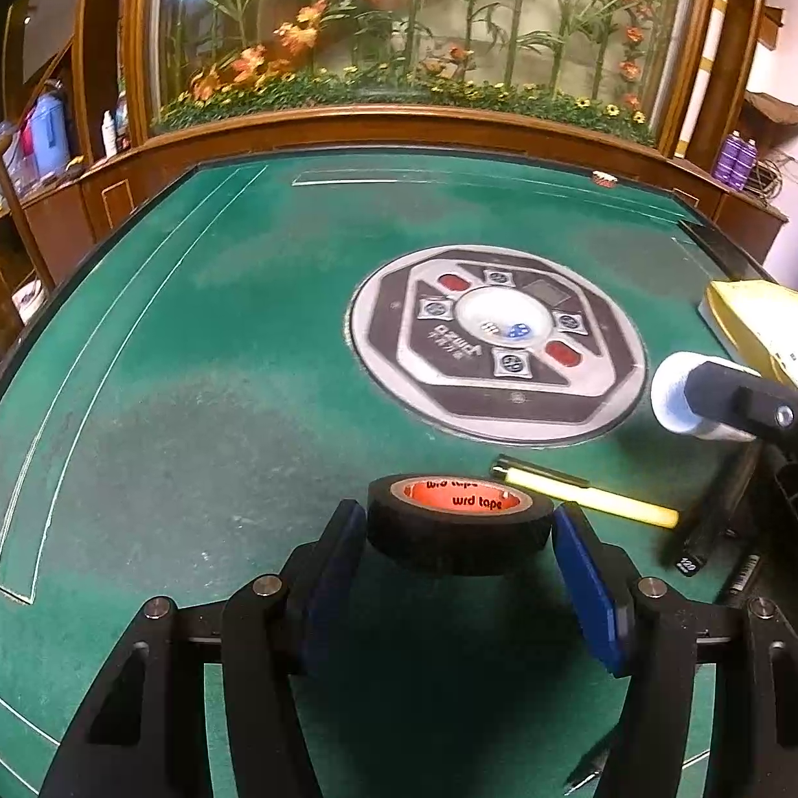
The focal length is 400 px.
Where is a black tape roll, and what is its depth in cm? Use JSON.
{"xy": [459, 519], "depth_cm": 10.3}
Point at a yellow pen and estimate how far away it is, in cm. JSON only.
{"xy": [594, 495], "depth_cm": 16.4}
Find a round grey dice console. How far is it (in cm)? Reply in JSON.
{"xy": [497, 344], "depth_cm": 23.1}
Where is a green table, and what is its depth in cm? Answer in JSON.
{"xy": [204, 409], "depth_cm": 17.5}
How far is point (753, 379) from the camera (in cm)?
9.9
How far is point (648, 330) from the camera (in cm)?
26.7
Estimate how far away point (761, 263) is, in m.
1.24
